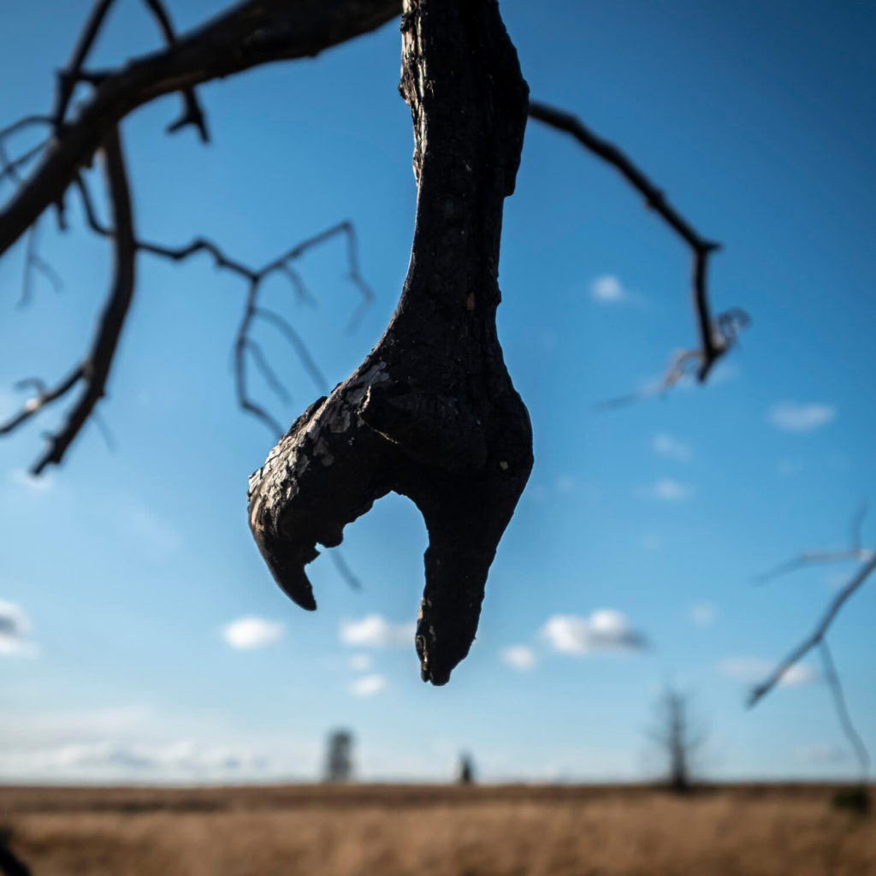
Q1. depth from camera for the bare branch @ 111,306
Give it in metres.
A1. 1.47

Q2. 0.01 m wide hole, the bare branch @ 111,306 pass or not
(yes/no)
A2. No

